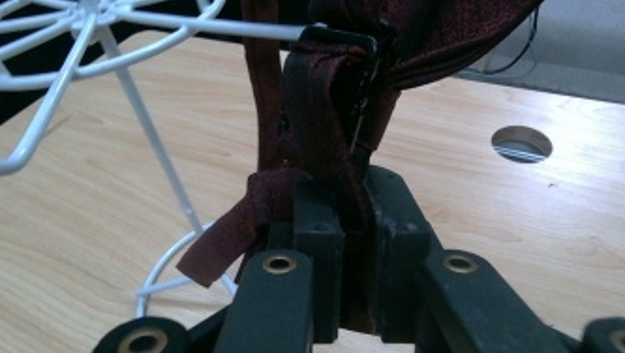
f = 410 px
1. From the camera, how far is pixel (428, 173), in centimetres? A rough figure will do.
35 centimetres
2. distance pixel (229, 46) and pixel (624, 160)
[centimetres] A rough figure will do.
46 centimetres
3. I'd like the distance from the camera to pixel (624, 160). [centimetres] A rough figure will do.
33 centimetres
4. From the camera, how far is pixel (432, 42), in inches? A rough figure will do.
3 inches
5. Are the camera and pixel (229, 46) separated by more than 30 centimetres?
Yep
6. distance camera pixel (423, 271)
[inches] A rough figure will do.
3 inches
